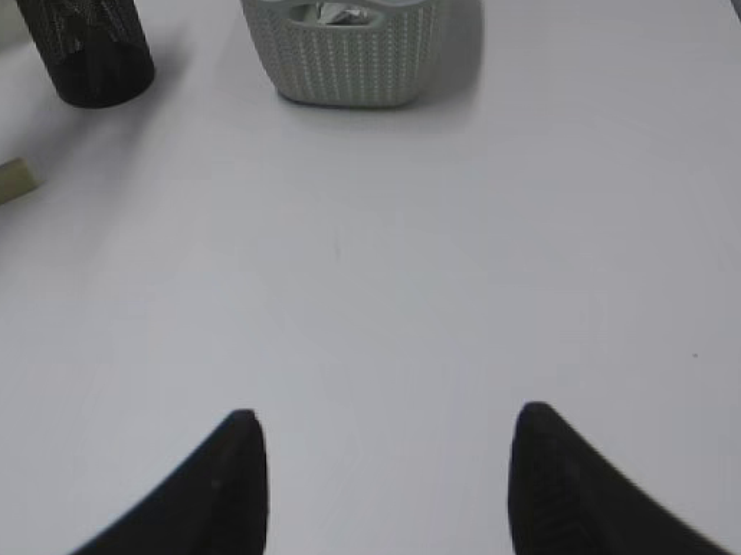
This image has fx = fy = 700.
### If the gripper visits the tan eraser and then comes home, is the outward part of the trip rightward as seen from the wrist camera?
No.

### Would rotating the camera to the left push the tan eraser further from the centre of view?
No.

